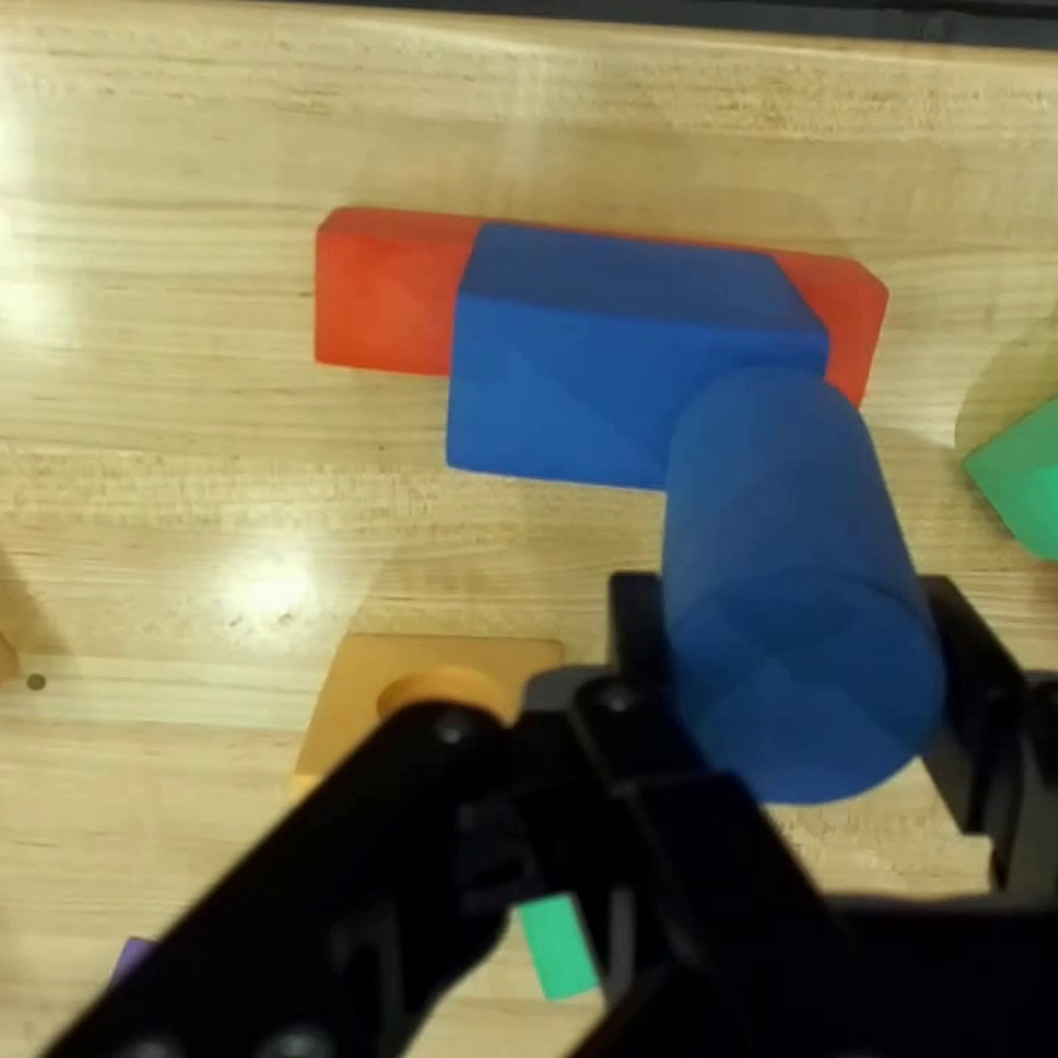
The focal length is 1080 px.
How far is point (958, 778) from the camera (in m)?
0.143
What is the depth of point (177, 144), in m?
0.300
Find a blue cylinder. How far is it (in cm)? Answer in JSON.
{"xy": [801, 634], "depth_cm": 14.1}
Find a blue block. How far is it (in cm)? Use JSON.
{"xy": [606, 321], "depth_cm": 20.6}
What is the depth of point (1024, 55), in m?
0.292
